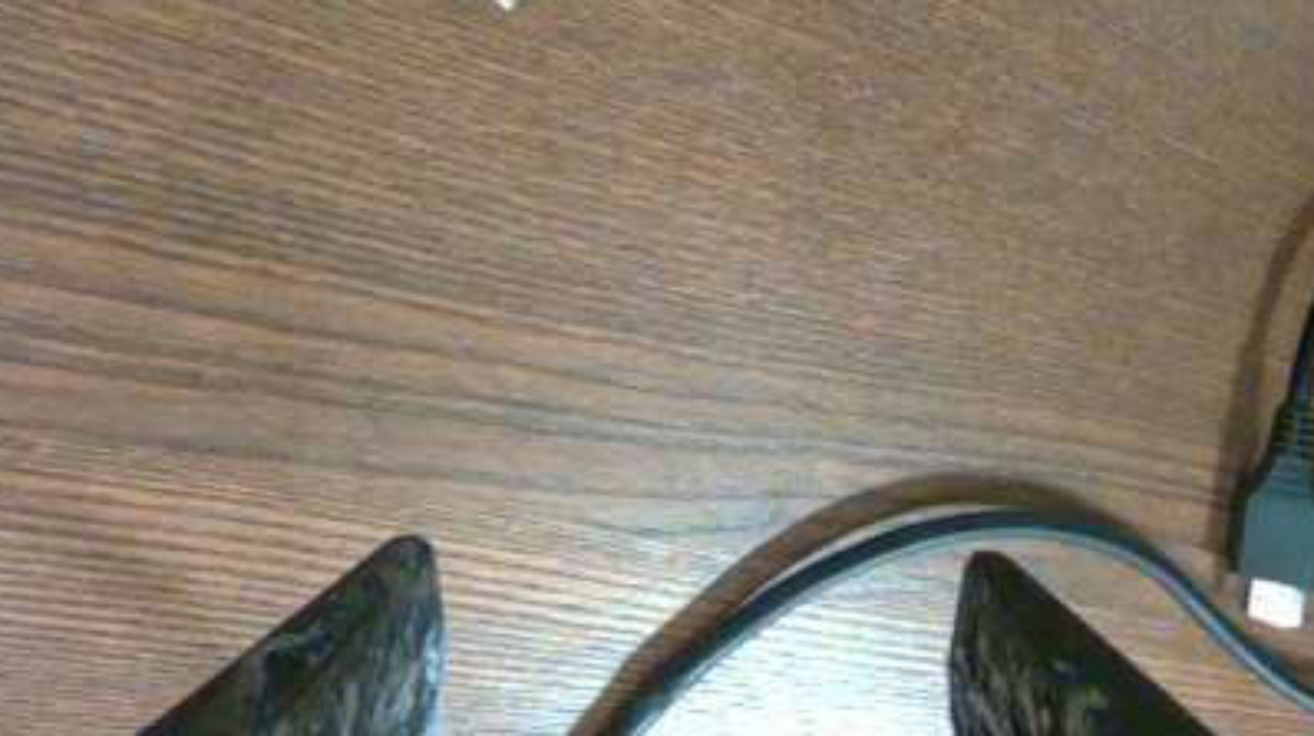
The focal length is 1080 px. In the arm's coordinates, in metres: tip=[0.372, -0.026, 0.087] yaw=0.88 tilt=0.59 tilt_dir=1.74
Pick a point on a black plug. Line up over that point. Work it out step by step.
Black plug: at (1285, 506)
Going straight down, the gripper lands at: (487, 404)
Gap right in the image ≈ 0.188 m
Gap up in the image ≈ -0.036 m
Image right, in the arm's axes = (cos(yaw), sin(yaw)) = (cos(0.88), sin(0.88)) = (0.637, 0.771)
Image up, in the arm's axes = (-sin(yaw), cos(yaw)) = (-0.771, 0.637)
Move = gap right * image right + gap up * image up = 0.188 * (0.637, 0.771) + (-0.036) * (-0.771, 0.637) = (0.148, 0.122) m
Target = tip + move = (0.372, -0.026) + (0.148, 0.122) = (0.520, 0.096) m
Length of the move = sqrt(0.148^2 + 0.122^2) = 0.192 m
Lined up to begin with (within 0.02 m)? 0.192 >= 0.02, so no
